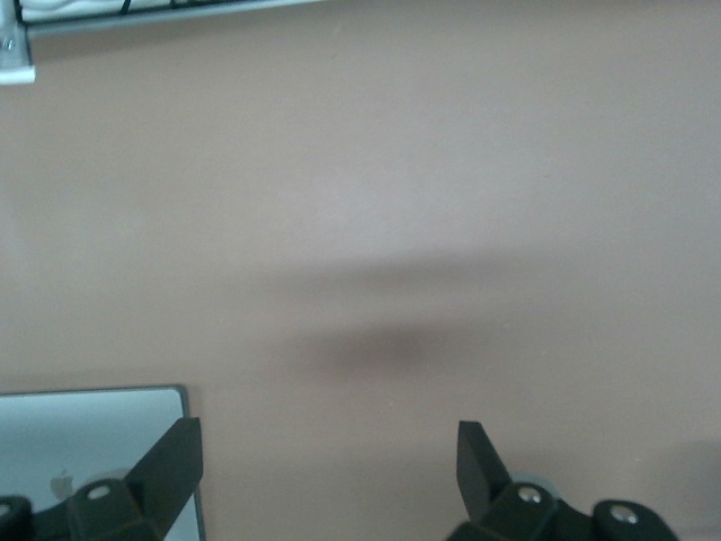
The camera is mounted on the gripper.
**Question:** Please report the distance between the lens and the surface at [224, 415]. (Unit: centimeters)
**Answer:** about 48.6 cm

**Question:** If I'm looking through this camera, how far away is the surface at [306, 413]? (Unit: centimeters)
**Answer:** about 48.0 cm

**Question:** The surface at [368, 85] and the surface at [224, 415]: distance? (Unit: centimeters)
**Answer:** about 38.9 cm

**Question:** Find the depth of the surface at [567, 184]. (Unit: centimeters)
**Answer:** about 44.1 cm

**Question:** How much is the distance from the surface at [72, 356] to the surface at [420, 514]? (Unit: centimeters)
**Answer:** about 43.1 cm

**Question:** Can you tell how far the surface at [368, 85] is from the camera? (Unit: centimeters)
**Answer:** about 44.5 cm

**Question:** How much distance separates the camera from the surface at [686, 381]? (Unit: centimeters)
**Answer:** about 45.1 cm

